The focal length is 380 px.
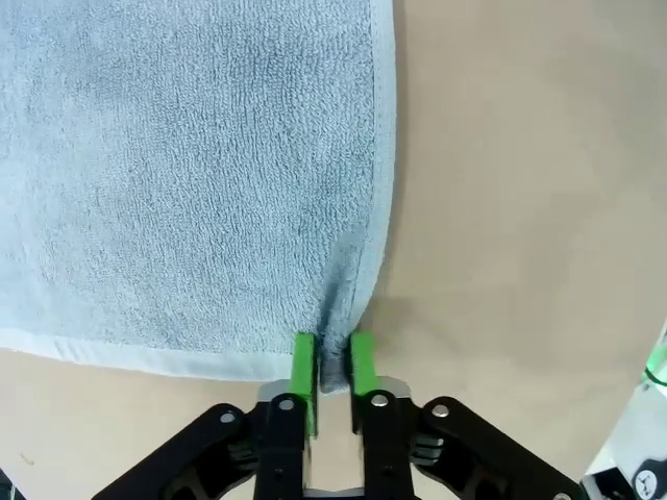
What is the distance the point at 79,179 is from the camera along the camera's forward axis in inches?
5.38

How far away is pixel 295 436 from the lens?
9.0cm

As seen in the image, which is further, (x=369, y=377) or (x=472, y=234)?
(x=472, y=234)

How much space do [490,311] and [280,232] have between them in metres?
0.095

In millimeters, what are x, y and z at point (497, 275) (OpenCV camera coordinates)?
(69, 8, 147)

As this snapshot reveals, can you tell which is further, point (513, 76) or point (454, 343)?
point (454, 343)

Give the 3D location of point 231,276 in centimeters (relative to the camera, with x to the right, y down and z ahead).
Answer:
(-4.1, 0.8, 15.2)

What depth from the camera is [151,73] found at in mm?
120

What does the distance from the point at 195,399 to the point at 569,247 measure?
0.640 feet

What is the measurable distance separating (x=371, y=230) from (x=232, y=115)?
0.067m

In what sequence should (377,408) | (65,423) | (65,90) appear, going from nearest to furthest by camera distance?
(377,408) < (65,90) < (65,423)

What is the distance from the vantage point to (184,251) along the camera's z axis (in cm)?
14.7

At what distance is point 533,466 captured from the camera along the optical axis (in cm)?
7.3

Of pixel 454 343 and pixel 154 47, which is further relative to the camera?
pixel 454 343

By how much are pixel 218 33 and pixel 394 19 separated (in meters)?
0.062

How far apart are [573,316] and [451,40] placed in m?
0.134

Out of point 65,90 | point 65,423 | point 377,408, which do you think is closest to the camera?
point 377,408

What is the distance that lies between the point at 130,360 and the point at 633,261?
0.257m

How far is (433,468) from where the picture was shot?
0.320 feet

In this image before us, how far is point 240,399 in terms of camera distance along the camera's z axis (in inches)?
7.02

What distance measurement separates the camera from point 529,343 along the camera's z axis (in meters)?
0.160

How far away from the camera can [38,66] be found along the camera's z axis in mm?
116

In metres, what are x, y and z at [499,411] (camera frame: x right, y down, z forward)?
(0.089, 0.083, 0.178)
